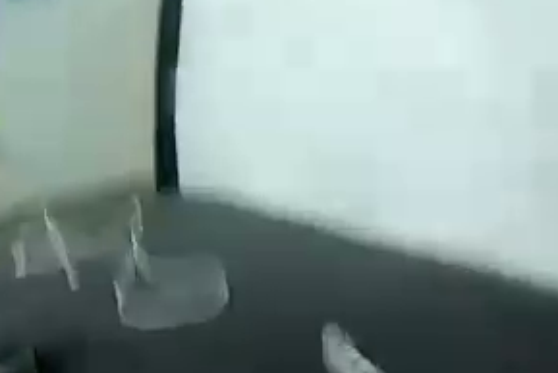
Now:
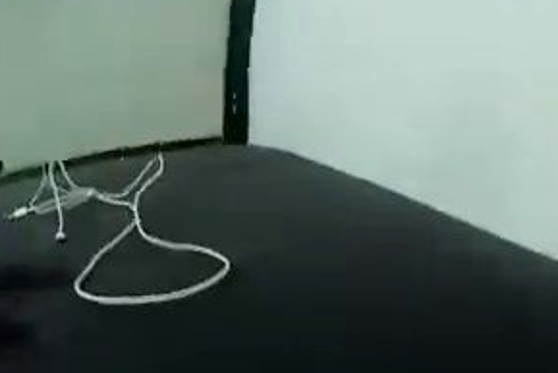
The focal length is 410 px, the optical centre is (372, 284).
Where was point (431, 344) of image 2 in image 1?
[367, 307]
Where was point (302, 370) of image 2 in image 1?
[297, 328]
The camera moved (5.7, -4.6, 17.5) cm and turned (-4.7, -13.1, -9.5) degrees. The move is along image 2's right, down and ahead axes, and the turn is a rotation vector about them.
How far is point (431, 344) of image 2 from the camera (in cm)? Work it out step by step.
In image 1: (367, 307)
Lens distortion: small
Without the rotation = (367, 307) rotated by (4.7, 13.1, 9.5) degrees = (461, 280)
Disparity in y = 280 - 344 = -64 px
Pixels from centre = 280 - 284 = -4 px
Depth = (focal length · move down - pixels from centre · move ahead) / disparity = (410 · (-4.6) - (-4) · 17.5) / (-64) = (-1886 - (-70)) / (-64) = -1816 / (-64) = 28.4 cm
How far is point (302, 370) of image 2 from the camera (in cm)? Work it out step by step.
In image 1: (297, 328)
Lens distortion: small
Without the rotation = (297, 328) rotated by (4.7, 13.1, 9.5) degrees = (388, 289)
Disparity in x = 388 - 302 = 86 px
Pixels from centre = 388 - 372 = 16 px
Depth = (focal length · move right - pixels from centre · move ahead) / disparity = (410 · 5.7 - 16 · 17.5) / 86 = (2337 - 280) / 86 = 2057 / 86 = 23.9 cm
